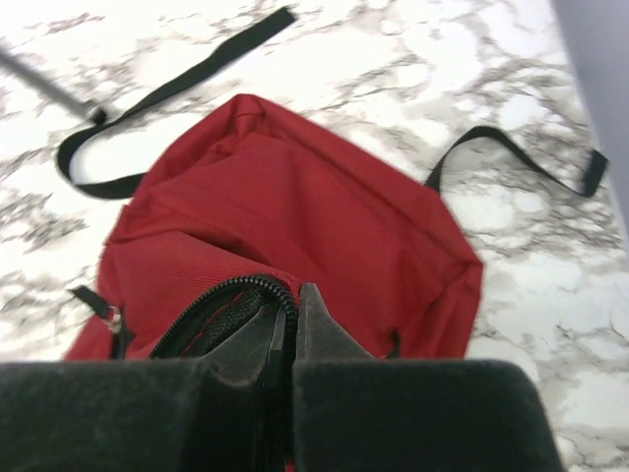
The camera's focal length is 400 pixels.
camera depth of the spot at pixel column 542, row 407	3 cm
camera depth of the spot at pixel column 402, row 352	35 cm
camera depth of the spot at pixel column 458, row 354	35 cm
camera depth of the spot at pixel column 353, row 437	3 cm
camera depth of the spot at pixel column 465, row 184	43 cm
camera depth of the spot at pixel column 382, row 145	44 cm
